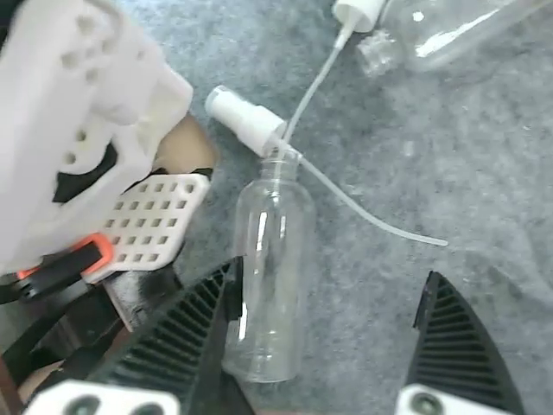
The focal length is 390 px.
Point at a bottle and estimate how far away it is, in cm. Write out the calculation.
Position in the image: (275, 207)
Edges: (261, 382), (281, 152)
Span in the image = √((281 - 261)² + (382 - 152)²) = 231 px
Real span ≈ 12.6 cm
Distance = focal length × real span / span in the image = 390 × 12.6 / 231 = 21.3 cm
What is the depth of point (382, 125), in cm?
21.8
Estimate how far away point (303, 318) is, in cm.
22.4
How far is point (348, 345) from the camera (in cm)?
22.2
